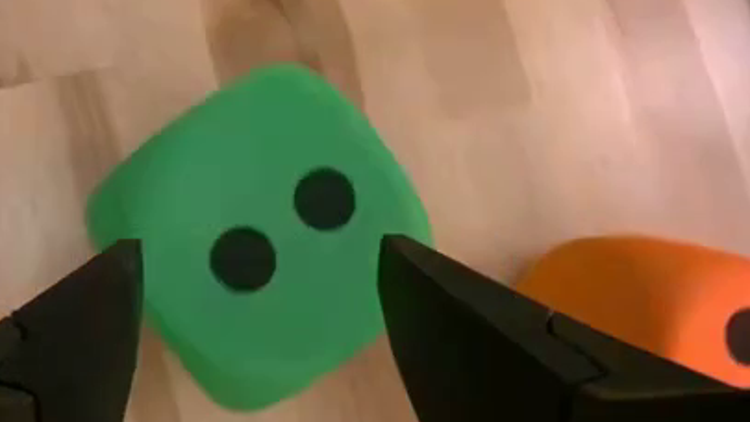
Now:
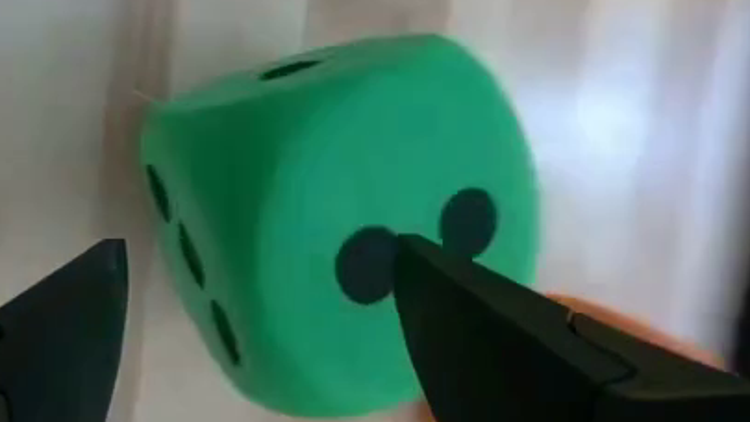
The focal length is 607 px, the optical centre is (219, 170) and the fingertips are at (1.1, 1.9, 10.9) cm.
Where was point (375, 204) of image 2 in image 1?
[231, 210]
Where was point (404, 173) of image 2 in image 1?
[247, 182]
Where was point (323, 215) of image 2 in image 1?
[186, 234]
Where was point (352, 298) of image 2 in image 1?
[238, 290]
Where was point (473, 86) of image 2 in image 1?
[295, 92]
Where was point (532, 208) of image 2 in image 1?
[390, 167]
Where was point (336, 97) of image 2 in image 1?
[171, 146]
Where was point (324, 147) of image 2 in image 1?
[170, 185]
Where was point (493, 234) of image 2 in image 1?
[354, 200]
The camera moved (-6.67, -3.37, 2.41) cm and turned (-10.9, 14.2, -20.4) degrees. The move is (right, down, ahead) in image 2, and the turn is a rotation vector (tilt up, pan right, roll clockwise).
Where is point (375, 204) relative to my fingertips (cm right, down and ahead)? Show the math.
Same point in image 1: (231, 210)
Lens distortion: small
With the camera's turn undone = (231, 210) rotated by (10.9, -14.2, 20.4) degrees = (86, 70)
Parallax in x = 86 - 375 = -289 px
Pixels from centre = 86 - 219 = -133 px
Depth = (focal length * move right - pixels from centre * move ahead) / parallax = (607 * (-6.67) - (-133) * 2.41) / (-289) = (-4048.69 - (-320.53)) / (-289) = -3728.16 / (-289) = 12.9 cm
Right of the camera = (x - centre x) * depth / focal length = (375 - 219) * 12.9 / 607 = 3.3 cm
Down from the camera = (y - centre y) * depth / focal length = (204 - 170) * 12.9 / 607 = 0.7 cm
Offset = (right, down, depth) - fingertips = (3.3, 0.7, 12.9) - (1.1, 1.9, 10.9) = (2.2, -1.2, 2.0) cm
Is that point where the fingertips would close? no
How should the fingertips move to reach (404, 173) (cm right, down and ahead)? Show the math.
Same point in image 1: (247, 182)
Lens distortion: small
With the camera's turn undone = (247, 182) rotated by (10.9, -14.2, 20.4) degrees = (112, 49)
Parallax in x = 112 - 404 = -292 px
Pixels from centre = 112 - 219 = -107 px
Depth = (focal length * move right - pixels from centre * move ahead) / parallax = (607 * (-6.67) - (-107) * 2.41) / (-292) = (-4048.69 - (-257.87)) / (-292) = -3790.82 / (-292) = 13.0 cm
Right of the camera = (x - centre x) * depth / focal length = (404 - 219) * 13.0 / 607 = 4.0 cm
Down from the camera = (y - centre y) * depth / focal length = (173 - 170) * 13.0 / 607 = 0.1 cm
Offset = (right, down, depth) - fingertips = (4.0, 0.1, 13.0) - (1.1, 1.9, 10.9) = (2.9, -1.8, 2.1) cm
Is that point where the fingertips would close? no
